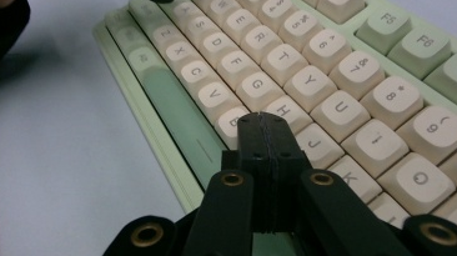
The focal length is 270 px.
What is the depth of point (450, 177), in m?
0.094
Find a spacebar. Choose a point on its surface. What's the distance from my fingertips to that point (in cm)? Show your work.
Where the fingertips would meet: pixel (257, 133), depth ~ 11.2 cm
Spacebar: pixel (196, 139), depth ~ 12.1 cm
Ahead = object depth - fingertip depth = 12.1 - 11.2 = 0.9 cm
Right of the fingertips ~ -2.6 cm
Down from the fingertips ~ 0.3 cm
Distance = sqrt(ahead**2 + right**2 + down**2) = sqrt(0.9**2 + (-2.6)**2 + 0.3**2) = 2.8 cm
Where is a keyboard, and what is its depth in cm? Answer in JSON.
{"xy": [279, 41], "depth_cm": 13.9}
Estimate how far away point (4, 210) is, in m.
0.151
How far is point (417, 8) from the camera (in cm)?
17.4
